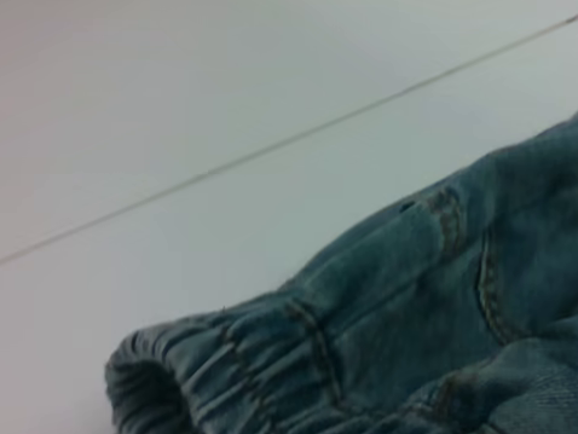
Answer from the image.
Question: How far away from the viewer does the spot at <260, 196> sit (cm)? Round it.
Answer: Maybe 39cm.

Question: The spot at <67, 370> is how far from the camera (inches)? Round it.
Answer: Estimated at 12in.

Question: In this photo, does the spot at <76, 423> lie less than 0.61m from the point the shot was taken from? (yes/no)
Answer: Yes.

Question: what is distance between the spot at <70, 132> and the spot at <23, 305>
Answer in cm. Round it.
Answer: Looks like 17cm.

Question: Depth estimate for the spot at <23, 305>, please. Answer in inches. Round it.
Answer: I'd say 13in.

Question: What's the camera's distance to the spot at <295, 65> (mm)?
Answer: I'd say 521mm.

